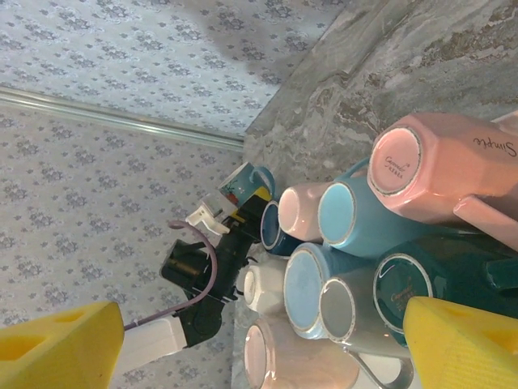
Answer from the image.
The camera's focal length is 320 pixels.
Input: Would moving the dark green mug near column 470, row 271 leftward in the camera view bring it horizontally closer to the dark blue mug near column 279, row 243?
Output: yes
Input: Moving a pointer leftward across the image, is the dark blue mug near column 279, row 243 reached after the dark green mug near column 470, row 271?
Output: yes
